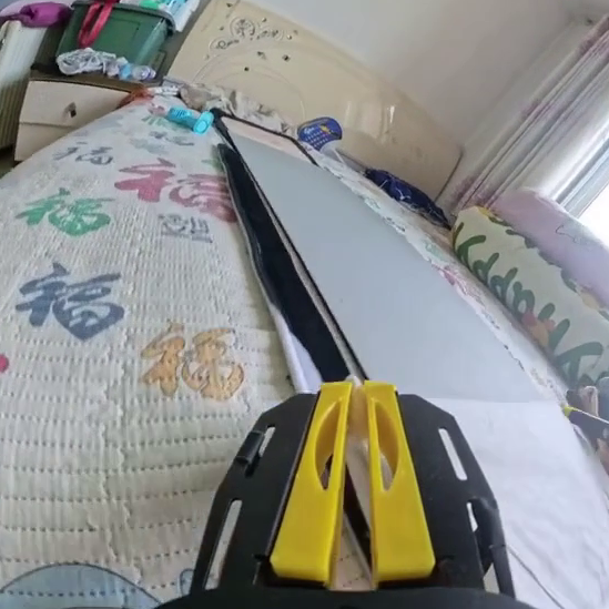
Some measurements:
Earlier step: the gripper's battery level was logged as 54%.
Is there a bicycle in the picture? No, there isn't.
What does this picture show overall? A gripper with yellow fingers is held over a bed that has a patterned quilt, a long grey panel and white fabric on it.
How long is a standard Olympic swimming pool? A standard Olympic swimming pool is 50 metres long.
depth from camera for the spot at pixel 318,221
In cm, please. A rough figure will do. 70
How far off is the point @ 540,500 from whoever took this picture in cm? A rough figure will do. 26
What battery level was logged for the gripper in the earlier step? 54%
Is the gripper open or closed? The gripper is closed, or very nearly closed.
